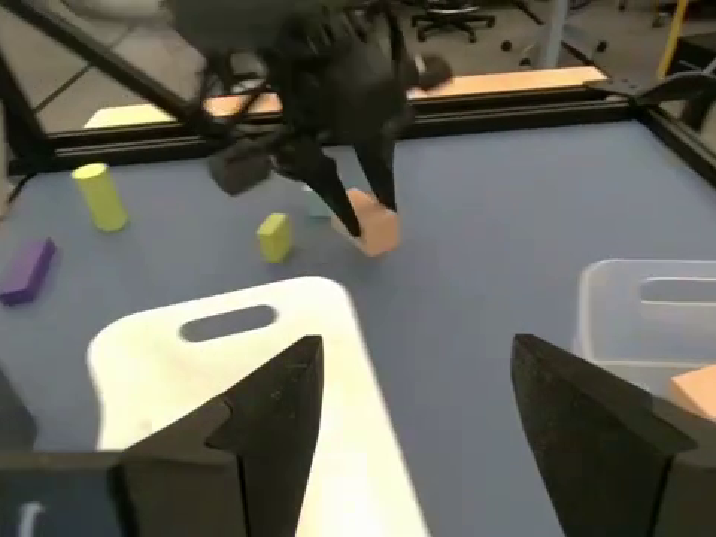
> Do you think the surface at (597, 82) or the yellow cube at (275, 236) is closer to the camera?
yellow cube at (275, 236)
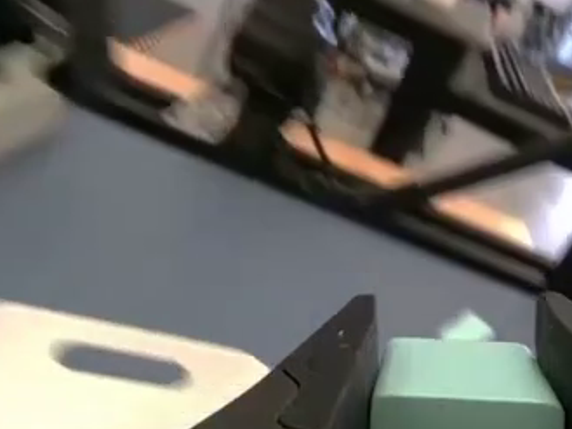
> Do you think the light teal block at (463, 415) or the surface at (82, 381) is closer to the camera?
light teal block at (463, 415)
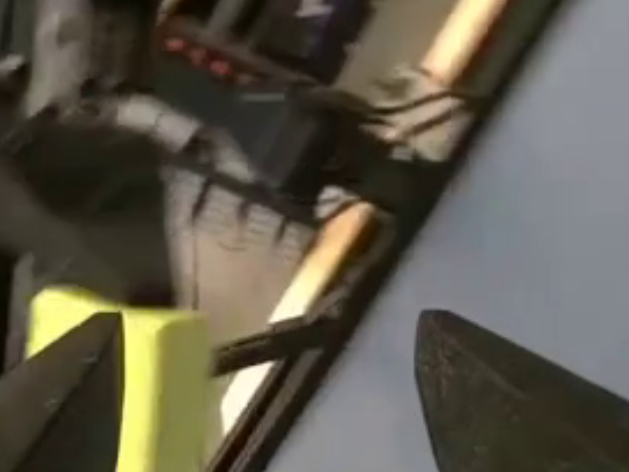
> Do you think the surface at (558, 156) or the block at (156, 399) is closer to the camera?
block at (156, 399)
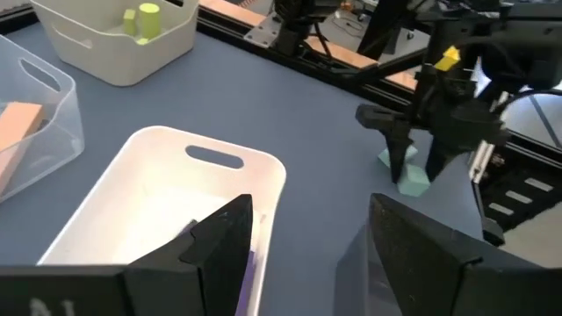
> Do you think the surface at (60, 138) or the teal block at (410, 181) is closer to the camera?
surface at (60, 138)
